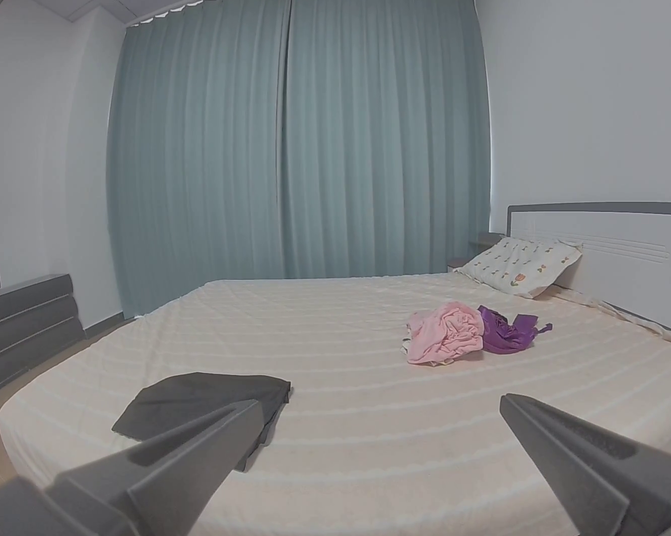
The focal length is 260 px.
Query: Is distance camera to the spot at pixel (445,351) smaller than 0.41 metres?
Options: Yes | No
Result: No
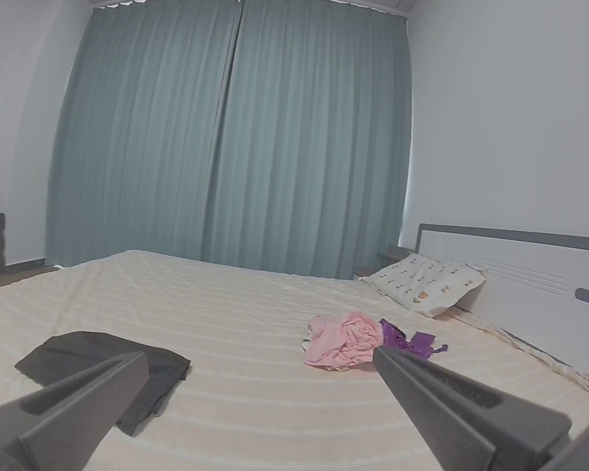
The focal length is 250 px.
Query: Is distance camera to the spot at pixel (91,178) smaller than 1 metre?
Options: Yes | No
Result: No
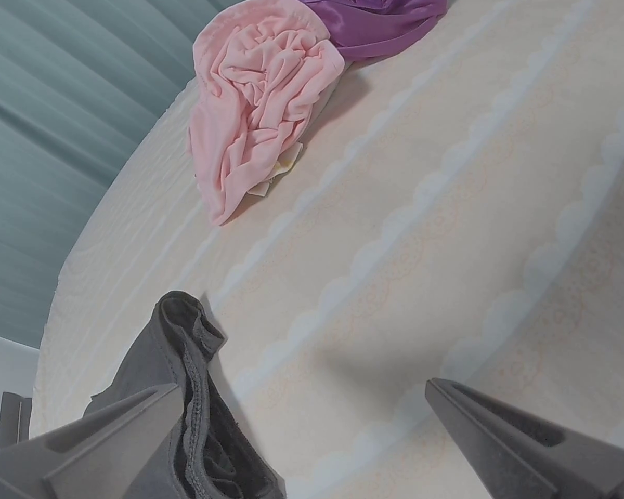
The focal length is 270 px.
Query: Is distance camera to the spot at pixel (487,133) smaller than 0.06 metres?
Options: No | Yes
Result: No
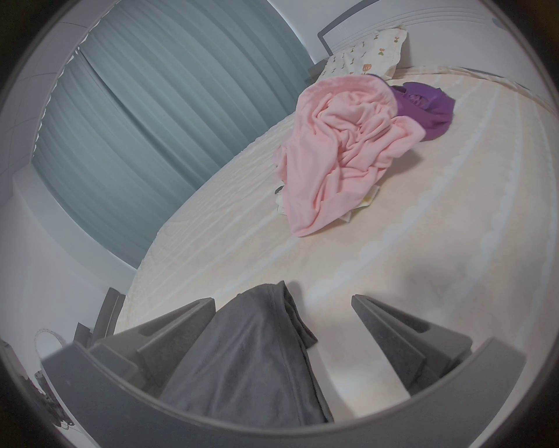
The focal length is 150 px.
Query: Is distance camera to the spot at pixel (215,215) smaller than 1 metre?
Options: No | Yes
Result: Yes
